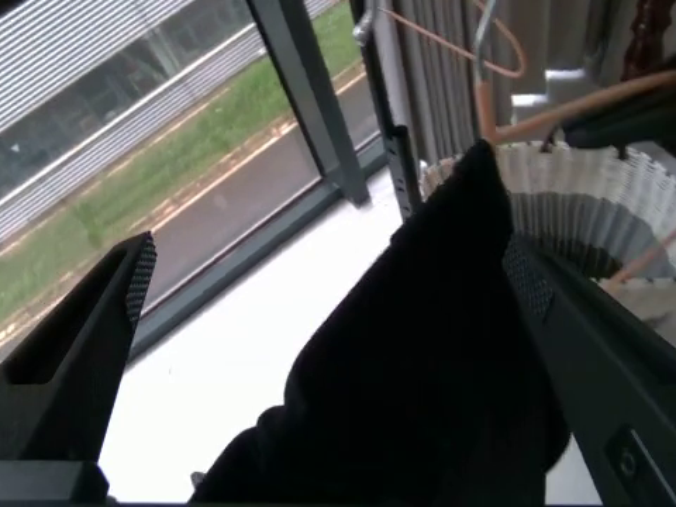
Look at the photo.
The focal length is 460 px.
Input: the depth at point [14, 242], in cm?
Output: 114.2 centimetres
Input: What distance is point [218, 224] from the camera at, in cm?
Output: 153.0 centimetres
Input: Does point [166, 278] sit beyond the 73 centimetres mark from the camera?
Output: Yes
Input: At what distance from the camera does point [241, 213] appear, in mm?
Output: 1564 millimetres
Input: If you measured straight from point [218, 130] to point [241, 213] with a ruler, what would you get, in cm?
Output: 31.7 centimetres
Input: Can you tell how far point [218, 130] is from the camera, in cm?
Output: 134.9 centimetres
